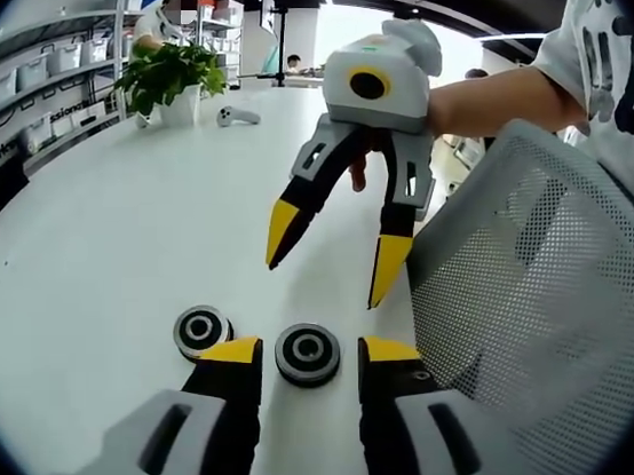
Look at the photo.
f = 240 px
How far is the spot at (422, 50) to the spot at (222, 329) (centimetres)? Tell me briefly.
About 22.9 cm.

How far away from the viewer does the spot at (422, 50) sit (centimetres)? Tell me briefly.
11.2 cm, roughly.

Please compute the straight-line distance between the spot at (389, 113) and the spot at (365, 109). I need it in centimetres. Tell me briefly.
About 1.7 cm.

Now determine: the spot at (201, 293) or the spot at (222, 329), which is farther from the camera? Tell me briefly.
I think the spot at (201, 293).

